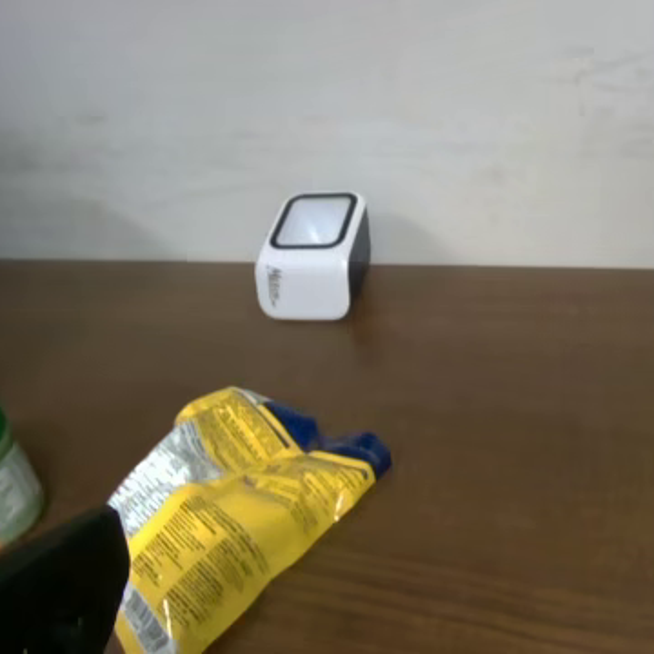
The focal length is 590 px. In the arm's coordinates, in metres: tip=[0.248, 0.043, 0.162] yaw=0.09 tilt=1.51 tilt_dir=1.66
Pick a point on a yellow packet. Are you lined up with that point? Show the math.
Yellow packet: at (260, 484)
Going straight down, the gripper lands: below the picture
Offset right in the picture ≈ -0.099 m
Offset up in the picture ≈ 0.182 m
Picture right, in the arm's axes = (cos(yaw), sin(yaw)) = (cos(0.09), sin(0.09)) = (0.996, 0.090)
Picture up, in the arm's axes = (-sin(yaw), cos(yaw)) = (-0.090, 0.996)
Move = offset right × picture right + offset up × picture up = -0.099 × (0.996, 0.090) + 0.182 × (-0.090, 0.996) = (-0.115, 0.172) m
Target = tip + move = (0.248, 0.043) + (-0.115, 0.172) = (0.133, 0.215) m
Distance to move = √((-0.115)² + 0.172²) = 0.207 m
Lined up (within 0.02 m)? 0.207 ≥ 0.02, so no
